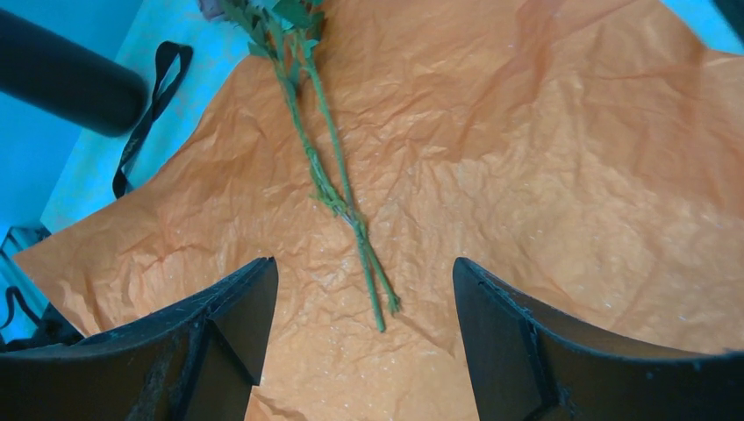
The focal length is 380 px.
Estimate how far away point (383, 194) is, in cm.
32.8
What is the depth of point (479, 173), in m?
0.29
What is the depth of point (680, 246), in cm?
22.4
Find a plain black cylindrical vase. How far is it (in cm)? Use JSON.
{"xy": [58, 76], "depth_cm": 43.7}
